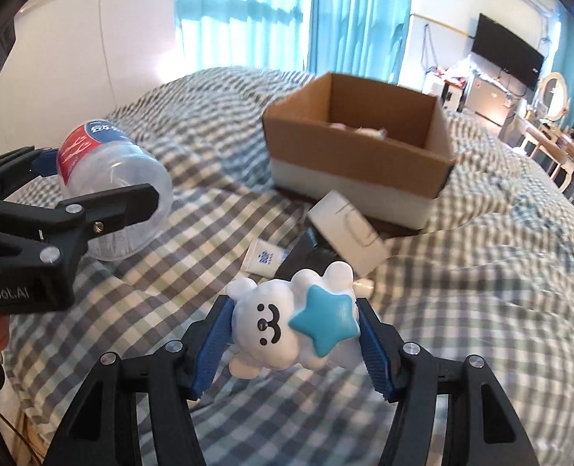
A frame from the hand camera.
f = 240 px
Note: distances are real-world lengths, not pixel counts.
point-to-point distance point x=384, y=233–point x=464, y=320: 13.0 cm
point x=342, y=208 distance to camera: 17.5 cm
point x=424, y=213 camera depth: 20.2 cm
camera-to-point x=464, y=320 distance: 13.2 cm
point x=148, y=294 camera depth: 14.5 cm
